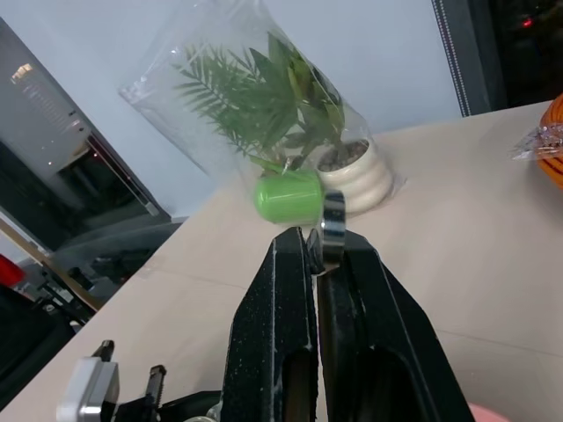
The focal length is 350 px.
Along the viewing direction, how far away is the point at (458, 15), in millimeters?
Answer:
~620 millimeters
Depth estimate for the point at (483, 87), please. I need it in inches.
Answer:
~26.4 inches
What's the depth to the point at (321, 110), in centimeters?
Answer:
~41.0 centimeters
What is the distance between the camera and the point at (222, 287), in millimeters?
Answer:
~532 millimeters
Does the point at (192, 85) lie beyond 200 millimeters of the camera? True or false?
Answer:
true
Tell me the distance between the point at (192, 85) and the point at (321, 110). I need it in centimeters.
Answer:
~15.0 centimeters
